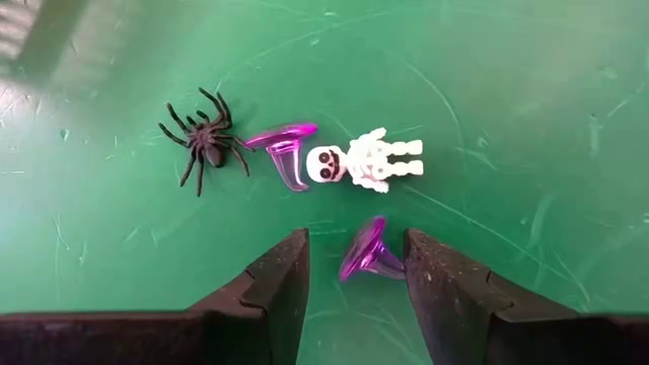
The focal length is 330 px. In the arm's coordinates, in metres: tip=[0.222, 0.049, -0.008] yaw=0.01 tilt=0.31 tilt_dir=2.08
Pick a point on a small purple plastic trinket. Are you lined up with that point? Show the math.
Small purple plastic trinket: at (370, 258)
Where the gripper would land: (357, 243)
Offset right in the image ~ 0.004 m
Offset up in the image ~ -0.005 m
Image right, in the arm's axes = (cos(yaw), sin(yaw)) = (cos(0.01), sin(0.01)) = (1.000, 0.010)
Image up, in the arm's axes = (-sin(yaw), cos(yaw)) = (-0.010, 1.000)
Move = offset right * image right + offset up * image up = 0.004 * (1.000, 0.010) + (-0.005) * (-0.010, 1.000) = (0.004, -0.005) m
Goal = tip + move = (0.222, 0.049) + (0.004, -0.005) = (0.226, 0.044) m
Length of the move = sqrt(0.004**2 + (-0.005)**2) = 0.006 m
Lined up (within 0.02 m)? 0.006 < 0.02, so yes
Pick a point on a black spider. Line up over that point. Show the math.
Black spider: at (208, 146)
Where the gripper would land: (357, 243)
Offset right in the image ~ -0.052 m
Offset up in the image ~ 0.033 m
Image right, in the arm's axes = (cos(yaw), sin(yaw)) = (cos(0.01), sin(0.01)) = (1.000, 0.010)
Image up, in the arm's axes = (-sin(yaw), cos(yaw)) = (-0.010, 1.000)
Move = offset right * image right + offset up * image up = -0.052 * (1.000, 0.010) + 0.033 * (-0.010, 1.000) = (-0.052, 0.032) m
Goal = tip + move = (0.222, 0.049) + (-0.052, 0.032) = (0.170, 0.081) m
Length of the move = sqrt((-0.052)**2 + 0.032**2) = 0.061 m
Lined up before moving (within 0.02 m)? 0.061 >= 0.02, so no
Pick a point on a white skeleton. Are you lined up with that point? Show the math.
White skeleton: at (363, 162)
Where the gripper would land: (357, 243)
Offset right in the image ~ 0.002 m
Offset up in the image ~ 0.027 m
Image right, in the arm's axes = (cos(yaw), sin(yaw)) = (cos(0.01), sin(0.01)) = (1.000, 0.010)
Image up, in the arm's axes = (-sin(yaw), cos(yaw)) = (-0.010, 1.000)
Move = offset right * image right + offset up * image up = 0.002 * (1.000, 0.010) + 0.027 * (-0.010, 1.000) = (0.002, 0.027) m
Goal = tip + move = (0.222, 0.049) + (0.002, 0.027) = (0.224, 0.076) m
Length of the move = sqrt(0.002**2 + 0.027**2) = 0.027 m
Lined up (within 0.02 m)? 0.027 >= 0.02, so no
